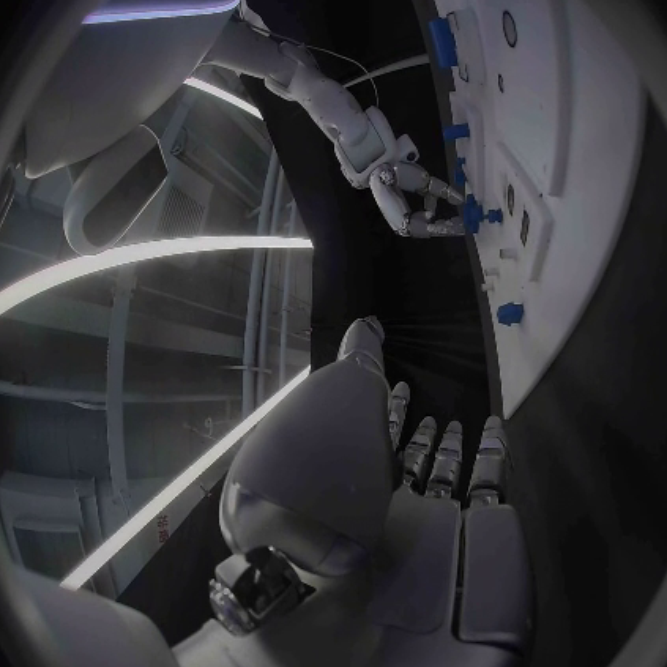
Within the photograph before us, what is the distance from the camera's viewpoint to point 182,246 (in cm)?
130.0

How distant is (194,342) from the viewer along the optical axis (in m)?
1.850

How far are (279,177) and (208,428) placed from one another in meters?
2.538

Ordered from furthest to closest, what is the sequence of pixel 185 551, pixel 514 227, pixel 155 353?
pixel 155 353, pixel 185 551, pixel 514 227

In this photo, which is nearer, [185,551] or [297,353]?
[185,551]

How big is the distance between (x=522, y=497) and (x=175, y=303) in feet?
7.733

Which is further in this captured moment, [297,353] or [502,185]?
[297,353]

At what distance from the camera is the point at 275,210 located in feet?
8.081

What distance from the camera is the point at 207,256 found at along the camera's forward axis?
199.2 cm

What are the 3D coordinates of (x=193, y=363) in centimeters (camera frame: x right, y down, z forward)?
(-136.6, 21.0, 183.5)

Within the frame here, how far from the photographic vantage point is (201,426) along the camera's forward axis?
1.856m

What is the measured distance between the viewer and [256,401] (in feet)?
7.131

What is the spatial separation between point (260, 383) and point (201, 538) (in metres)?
1.617

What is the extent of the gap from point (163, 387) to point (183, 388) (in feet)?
0.658

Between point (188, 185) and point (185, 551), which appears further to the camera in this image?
point (188, 185)

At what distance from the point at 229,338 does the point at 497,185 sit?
7.713 feet

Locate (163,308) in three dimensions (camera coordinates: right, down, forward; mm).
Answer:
(-1576, -214, 1645)

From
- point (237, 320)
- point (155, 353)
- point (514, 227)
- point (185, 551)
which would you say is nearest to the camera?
point (514, 227)

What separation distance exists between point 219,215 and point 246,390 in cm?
170.7

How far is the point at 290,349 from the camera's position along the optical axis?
2482 mm

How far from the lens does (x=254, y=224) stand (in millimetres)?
2687

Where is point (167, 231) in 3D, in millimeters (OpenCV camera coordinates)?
(-1749, -892, 1820)

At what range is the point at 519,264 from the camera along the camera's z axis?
0.496 ft
